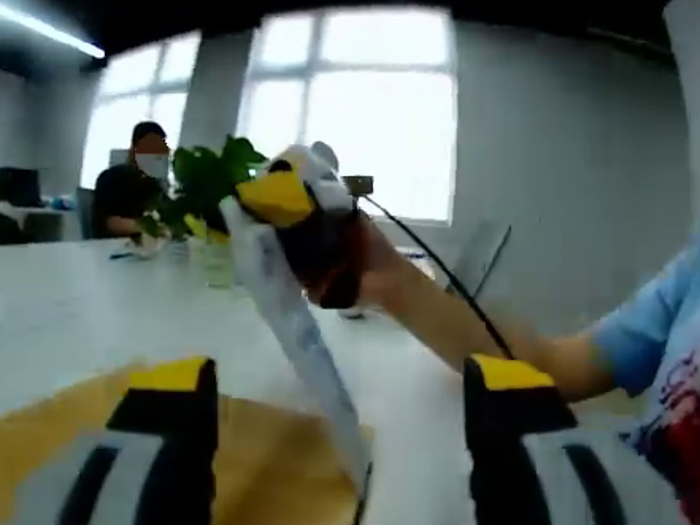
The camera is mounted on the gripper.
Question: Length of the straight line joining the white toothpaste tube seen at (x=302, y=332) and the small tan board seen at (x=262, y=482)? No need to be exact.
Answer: I get 0.09m.

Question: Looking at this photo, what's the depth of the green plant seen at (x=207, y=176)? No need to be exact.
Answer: It's roughly 0.80m from the lens.

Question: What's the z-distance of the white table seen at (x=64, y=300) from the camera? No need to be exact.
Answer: Roughly 0.38m from the viewpoint.

